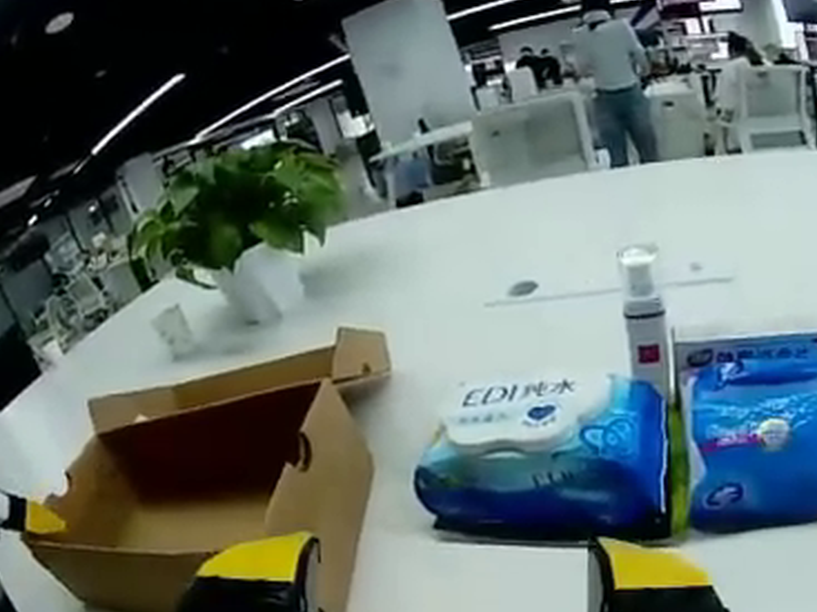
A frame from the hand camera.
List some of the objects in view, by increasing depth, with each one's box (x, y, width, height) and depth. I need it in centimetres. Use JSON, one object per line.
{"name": "blue wet wipes pack", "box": [414, 374, 252, 165], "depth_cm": 24.0}
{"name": "green potted plant", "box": [131, 142, 212, 181], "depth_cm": 65.3}
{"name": "white cup", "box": [151, 305, 45, 56], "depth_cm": 74.2}
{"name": "white office chair", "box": [470, 91, 127, 96], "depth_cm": 176.8}
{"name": "white office chair", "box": [730, 67, 85, 87], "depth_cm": 195.9}
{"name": "white office chair", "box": [65, 272, 49, 57], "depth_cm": 411.1}

